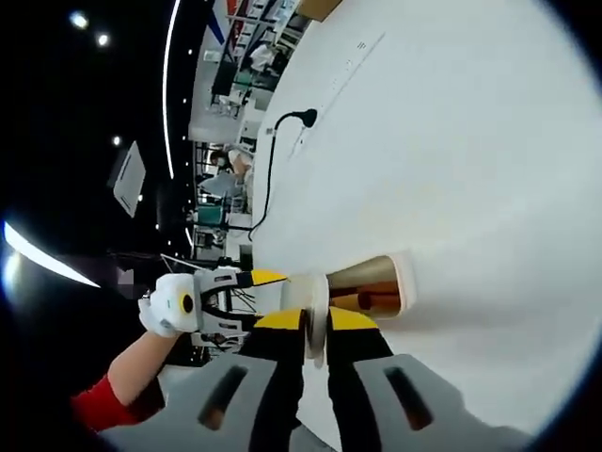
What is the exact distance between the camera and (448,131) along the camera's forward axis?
116 millimetres

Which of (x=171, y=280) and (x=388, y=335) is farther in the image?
(x=171, y=280)

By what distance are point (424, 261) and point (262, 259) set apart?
0.502 meters

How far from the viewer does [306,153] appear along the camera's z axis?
0.356m

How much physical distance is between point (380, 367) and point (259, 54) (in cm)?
475.6

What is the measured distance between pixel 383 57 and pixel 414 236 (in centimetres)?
22.0

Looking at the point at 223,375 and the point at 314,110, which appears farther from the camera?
the point at 314,110

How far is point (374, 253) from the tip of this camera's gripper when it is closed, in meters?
0.077

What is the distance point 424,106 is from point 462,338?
0.614 feet

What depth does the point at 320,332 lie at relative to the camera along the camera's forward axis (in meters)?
0.099

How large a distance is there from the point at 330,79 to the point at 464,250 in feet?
1.125

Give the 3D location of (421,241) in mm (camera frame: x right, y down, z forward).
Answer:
(86, 17, 137)

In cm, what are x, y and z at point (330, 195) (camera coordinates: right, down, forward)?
(2.6, -3.3, 26.6)

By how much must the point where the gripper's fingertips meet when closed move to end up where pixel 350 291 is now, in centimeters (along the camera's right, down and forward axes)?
(2.6, 1.3, 5.1)

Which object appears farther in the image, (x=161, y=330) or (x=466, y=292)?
(x=161, y=330)

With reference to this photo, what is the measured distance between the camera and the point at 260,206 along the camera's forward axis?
671 mm

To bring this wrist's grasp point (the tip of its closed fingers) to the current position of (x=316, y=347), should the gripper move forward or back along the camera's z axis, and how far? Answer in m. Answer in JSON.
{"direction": "back", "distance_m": 0.031}

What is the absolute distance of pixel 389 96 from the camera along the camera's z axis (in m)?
0.172

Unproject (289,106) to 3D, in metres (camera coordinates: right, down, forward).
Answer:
(-0.063, -0.329, 0.511)

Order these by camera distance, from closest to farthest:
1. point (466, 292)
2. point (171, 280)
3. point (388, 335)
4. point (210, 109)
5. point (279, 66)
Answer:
1. point (466, 292)
2. point (388, 335)
3. point (171, 280)
4. point (279, 66)
5. point (210, 109)

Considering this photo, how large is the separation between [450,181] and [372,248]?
0.319 feet

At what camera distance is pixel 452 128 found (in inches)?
4.39

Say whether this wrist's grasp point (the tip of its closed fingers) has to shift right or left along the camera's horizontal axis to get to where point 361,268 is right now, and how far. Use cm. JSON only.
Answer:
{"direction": "right", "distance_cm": 3.3}

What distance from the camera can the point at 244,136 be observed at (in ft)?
11.059

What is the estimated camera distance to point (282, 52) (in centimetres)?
301.2

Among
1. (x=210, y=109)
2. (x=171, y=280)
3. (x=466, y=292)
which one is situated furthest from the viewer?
(x=210, y=109)

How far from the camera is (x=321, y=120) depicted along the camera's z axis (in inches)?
12.36
